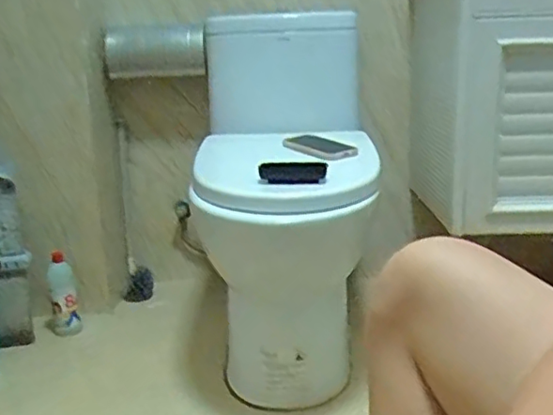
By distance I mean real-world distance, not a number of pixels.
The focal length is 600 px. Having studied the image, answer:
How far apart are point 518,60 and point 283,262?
0.620 meters

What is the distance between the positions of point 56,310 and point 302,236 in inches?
22.06

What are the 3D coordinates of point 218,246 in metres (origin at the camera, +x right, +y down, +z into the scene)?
(-0.122, 0.081, 1.253)

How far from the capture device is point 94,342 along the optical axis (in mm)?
1332

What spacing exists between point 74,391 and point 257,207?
64.6cm

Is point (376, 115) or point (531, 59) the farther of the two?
point (376, 115)

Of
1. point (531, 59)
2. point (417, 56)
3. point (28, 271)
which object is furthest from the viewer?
point (417, 56)

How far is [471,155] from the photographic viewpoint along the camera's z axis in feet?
3.667

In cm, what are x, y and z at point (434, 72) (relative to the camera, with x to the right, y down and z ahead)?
(38.4, -32.9, 147.1)

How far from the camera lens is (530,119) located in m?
1.114

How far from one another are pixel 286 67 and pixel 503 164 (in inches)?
22.14

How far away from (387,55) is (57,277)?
948 millimetres

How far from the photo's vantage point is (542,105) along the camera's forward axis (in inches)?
43.75

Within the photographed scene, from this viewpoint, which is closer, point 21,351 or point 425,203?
point 21,351

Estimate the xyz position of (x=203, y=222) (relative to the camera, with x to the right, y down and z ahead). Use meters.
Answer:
(-0.153, 0.032, 1.255)

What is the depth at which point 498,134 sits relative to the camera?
3.649ft

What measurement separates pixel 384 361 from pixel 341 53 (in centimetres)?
117.3

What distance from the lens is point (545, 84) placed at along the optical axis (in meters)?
1.100

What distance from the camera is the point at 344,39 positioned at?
1566 mm

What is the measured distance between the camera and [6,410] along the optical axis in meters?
1.131

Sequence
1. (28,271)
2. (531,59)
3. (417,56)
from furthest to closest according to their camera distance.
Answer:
(417,56), (28,271), (531,59)

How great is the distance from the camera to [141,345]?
1389 mm

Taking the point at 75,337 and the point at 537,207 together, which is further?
the point at 75,337
